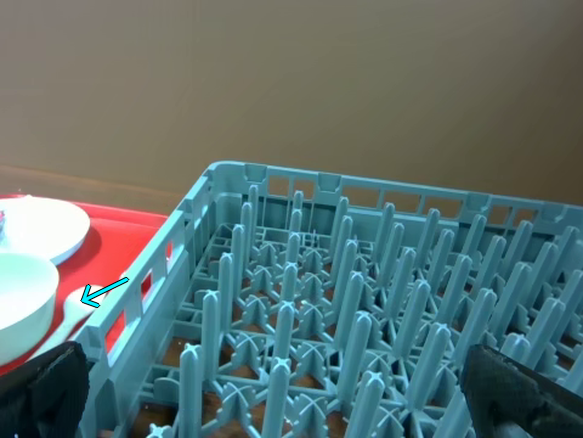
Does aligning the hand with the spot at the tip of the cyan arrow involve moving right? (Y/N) N.
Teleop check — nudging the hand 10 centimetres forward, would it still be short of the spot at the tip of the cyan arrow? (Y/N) Y.
